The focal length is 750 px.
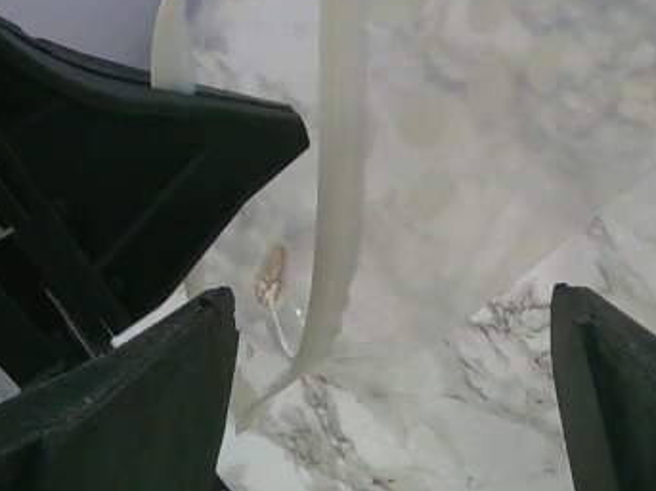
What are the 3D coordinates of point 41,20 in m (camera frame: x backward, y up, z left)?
(-0.611, 0.178, 0.224)

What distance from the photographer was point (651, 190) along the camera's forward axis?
1.376 feet

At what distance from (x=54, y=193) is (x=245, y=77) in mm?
439

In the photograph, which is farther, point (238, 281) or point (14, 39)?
point (238, 281)

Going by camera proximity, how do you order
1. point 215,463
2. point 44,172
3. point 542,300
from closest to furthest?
point 215,463 → point 44,172 → point 542,300

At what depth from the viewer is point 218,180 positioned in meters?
0.21

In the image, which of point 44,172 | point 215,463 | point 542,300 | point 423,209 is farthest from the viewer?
point 423,209

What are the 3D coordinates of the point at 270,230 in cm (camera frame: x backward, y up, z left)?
(-54.4, 1.1, 3.9)

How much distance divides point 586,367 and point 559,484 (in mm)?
321

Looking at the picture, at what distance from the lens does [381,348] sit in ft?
1.57

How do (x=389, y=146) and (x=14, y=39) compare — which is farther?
(x=389, y=146)

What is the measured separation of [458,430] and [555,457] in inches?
2.34

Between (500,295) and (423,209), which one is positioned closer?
(500,295)

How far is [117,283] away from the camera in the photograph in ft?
0.66

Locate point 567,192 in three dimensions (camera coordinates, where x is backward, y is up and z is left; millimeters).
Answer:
(-445, 33, -146)

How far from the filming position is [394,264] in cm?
49.0

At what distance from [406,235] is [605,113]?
14.9cm

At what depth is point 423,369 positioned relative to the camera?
46.1 cm

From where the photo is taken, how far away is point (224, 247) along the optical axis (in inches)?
22.12

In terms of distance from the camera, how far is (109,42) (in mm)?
659

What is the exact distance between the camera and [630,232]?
0.42 metres

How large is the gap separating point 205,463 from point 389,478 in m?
0.34

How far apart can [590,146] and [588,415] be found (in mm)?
361
